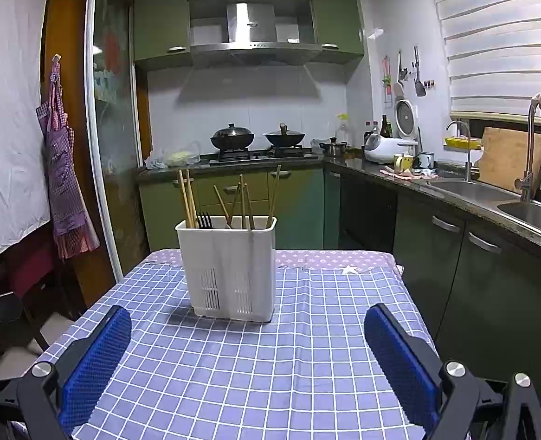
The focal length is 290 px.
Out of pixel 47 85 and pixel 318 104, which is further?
pixel 318 104

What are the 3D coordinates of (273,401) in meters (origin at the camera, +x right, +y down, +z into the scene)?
(0.008, 0.210, 0.285)

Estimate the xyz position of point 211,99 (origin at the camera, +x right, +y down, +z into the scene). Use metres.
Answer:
(-0.474, -1.011, 2.194)

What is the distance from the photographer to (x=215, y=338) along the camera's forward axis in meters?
0.398

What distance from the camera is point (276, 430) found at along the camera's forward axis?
243 millimetres

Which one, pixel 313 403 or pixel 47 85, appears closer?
pixel 313 403

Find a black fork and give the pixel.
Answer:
(203,220)

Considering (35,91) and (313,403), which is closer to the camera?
(313,403)

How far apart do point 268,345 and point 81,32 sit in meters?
1.602

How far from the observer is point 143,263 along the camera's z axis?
65.3cm

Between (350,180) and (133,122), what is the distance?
1.530 m

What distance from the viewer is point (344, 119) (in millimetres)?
2370

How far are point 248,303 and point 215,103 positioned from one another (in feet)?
7.010

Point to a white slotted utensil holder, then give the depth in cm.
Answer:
[229,266], 40.7 cm

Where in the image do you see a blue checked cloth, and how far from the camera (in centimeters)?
(247, 388), 30.5 centimeters

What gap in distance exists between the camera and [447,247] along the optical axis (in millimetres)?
822

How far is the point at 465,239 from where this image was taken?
0.733 metres

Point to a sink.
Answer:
[534,214]

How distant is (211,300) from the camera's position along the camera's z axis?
43.4 centimetres

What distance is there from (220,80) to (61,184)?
5.170 feet

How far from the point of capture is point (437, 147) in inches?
57.84
